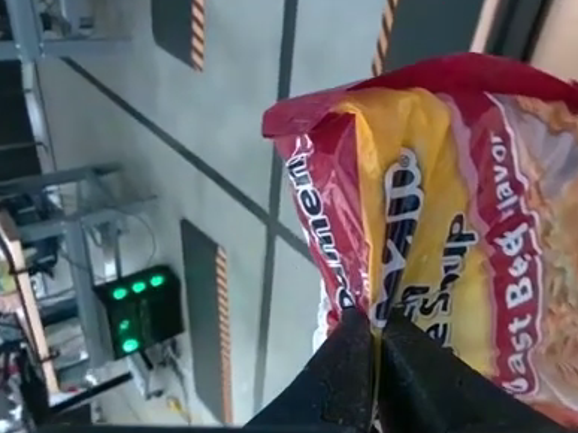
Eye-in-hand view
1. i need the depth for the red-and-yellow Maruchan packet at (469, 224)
about 11.0cm
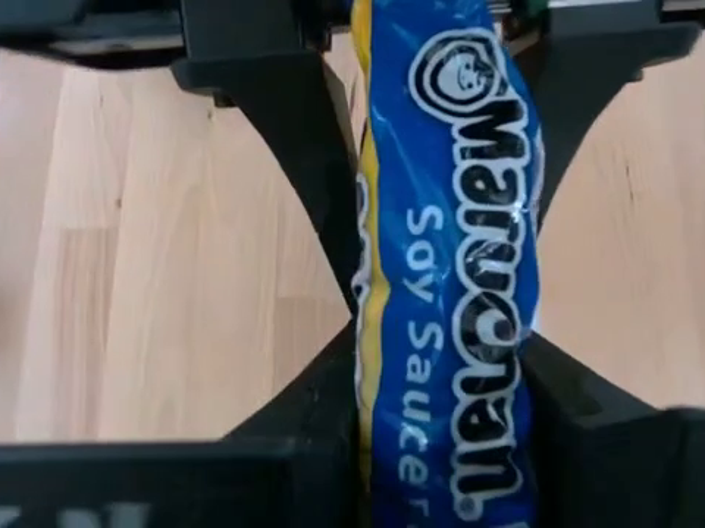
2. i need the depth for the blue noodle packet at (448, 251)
about 6.6cm
